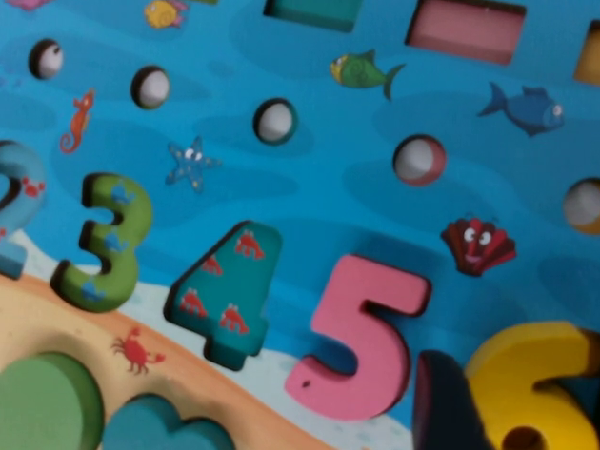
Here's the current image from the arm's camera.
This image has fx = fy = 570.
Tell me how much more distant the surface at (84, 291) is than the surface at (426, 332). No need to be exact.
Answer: 3 cm
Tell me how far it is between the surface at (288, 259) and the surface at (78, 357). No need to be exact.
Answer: 6 cm
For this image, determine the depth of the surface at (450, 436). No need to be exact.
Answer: 8 cm
